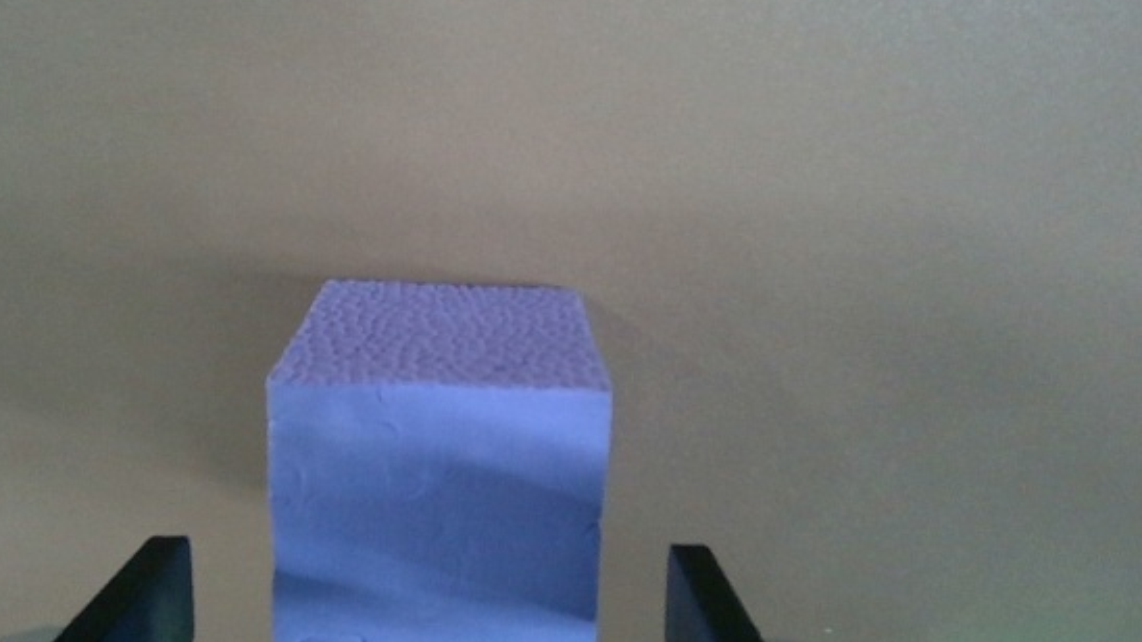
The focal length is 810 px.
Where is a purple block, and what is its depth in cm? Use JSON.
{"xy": [438, 488], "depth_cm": 13.7}
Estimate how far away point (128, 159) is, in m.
0.181
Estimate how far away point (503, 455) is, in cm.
13.5
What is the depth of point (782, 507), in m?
0.210
